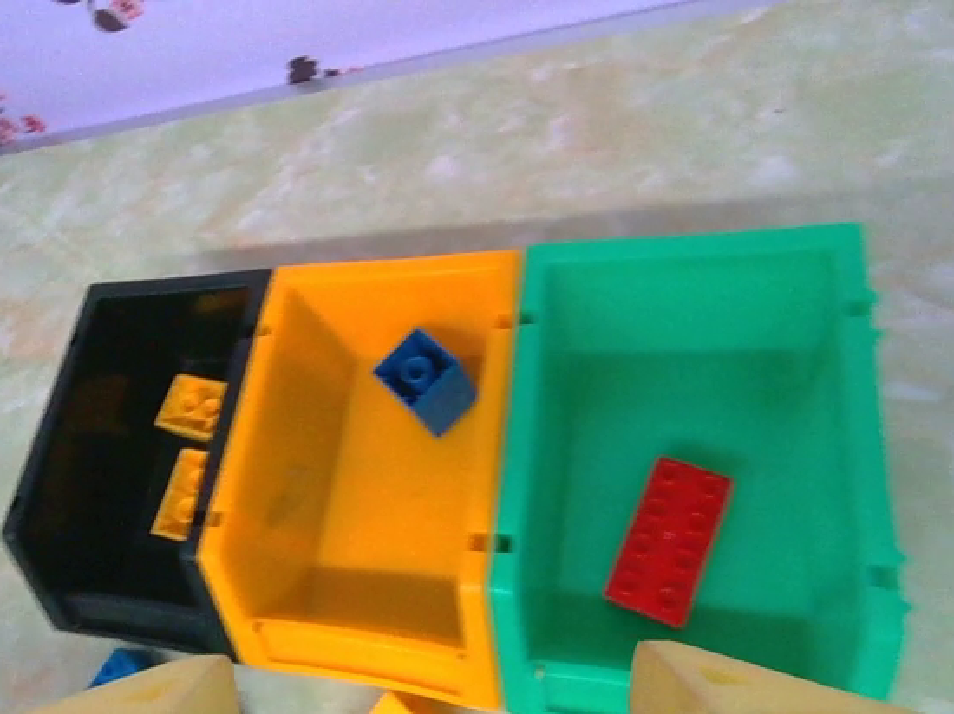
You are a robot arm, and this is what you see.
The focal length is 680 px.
Question: Which side edge, left or right, would the black bin @ [77, 564] leave the frame through if it took the shortest horizontal path out?
Answer: left

Question: If the image is split into two equal columns numbered 0 and 1 from the left, which holds the black bin @ [77, 564], column 1 or column 0?
Answer: column 0

Question: Where should a robot be, left or right of the orange bin @ [328, 512], to push it away from the side edge of the picture it's nearest?
Answer: left

Question: If you kept only the pixel columns with index above width / 2, would the part of the orange bin @ [328, 512] still be visible?
Answer: no

Question: Which vertical line of a 3x3 composition grid lies farther from the red brick @ [668, 541]: right or left?
Answer: left

Question: If a hand at the photo's centre reaches for the red brick @ [668, 541], does it go left or right?
Answer: right

